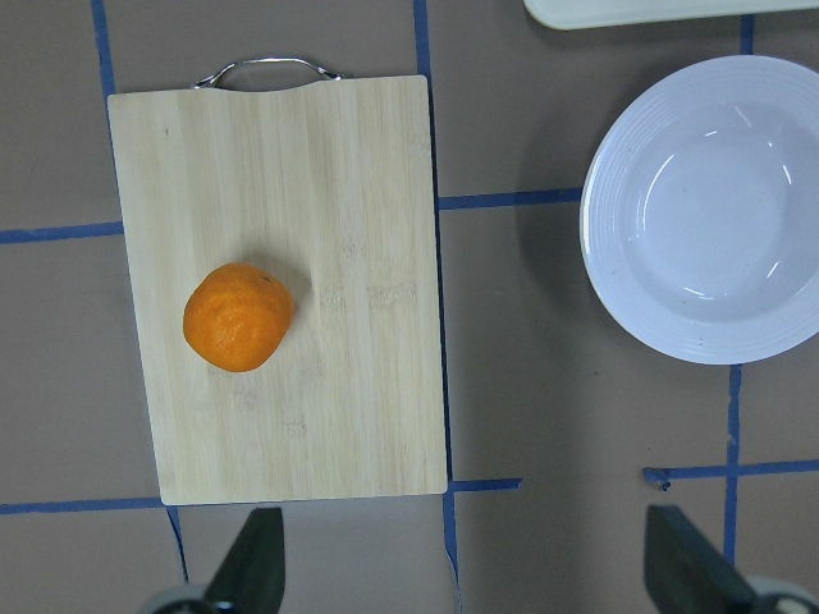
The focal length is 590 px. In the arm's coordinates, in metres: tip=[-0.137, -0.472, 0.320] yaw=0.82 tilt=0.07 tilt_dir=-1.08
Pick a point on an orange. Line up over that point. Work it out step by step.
Orange: pixel (239, 319)
Spot straight below the gripper: (438, 313)
Offset right in the image ≈ -0.138 m
Offset up in the image ≈ 0.008 m
Image right, in the arm's axes = (cos(yaw), sin(yaw)) = (cos(0.82), sin(0.82)) = (0.682, 0.731)
Image up, in the arm's axes = (-sin(yaw), cos(yaw)) = (-0.731, 0.682)
Move = offset right × image right + offset up × image up = -0.138 × (0.682, 0.731) + 0.008 × (-0.731, 0.682) = (-0.100, -0.095) m
Goal = tip + move = (-0.137, -0.472) + (-0.100, -0.095) = (-0.237, -0.567) m
Length of the move = √((-0.100)² + (-0.095)²) = 0.138 m
Already lined up (within 0.02 m)? 0.138 ≥ 0.02, so no
